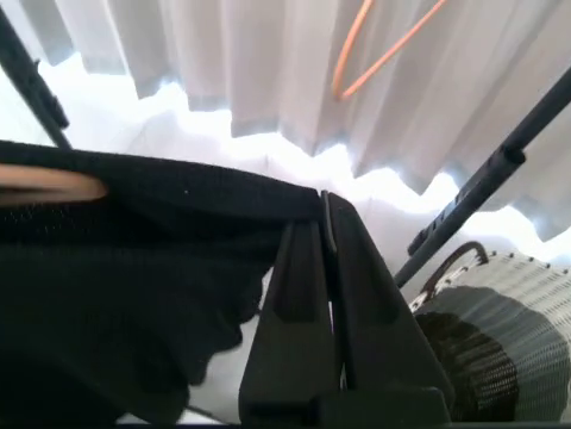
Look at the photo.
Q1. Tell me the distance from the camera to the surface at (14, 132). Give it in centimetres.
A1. The camera is 125 cm from the surface at (14, 132).

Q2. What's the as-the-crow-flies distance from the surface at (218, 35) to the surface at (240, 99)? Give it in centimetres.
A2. Somewhere around 22 cm.

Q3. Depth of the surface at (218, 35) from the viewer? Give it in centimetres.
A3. I'd estimate 121 cm.

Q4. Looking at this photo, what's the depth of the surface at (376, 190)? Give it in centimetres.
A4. The camera is 126 cm from the surface at (376, 190).

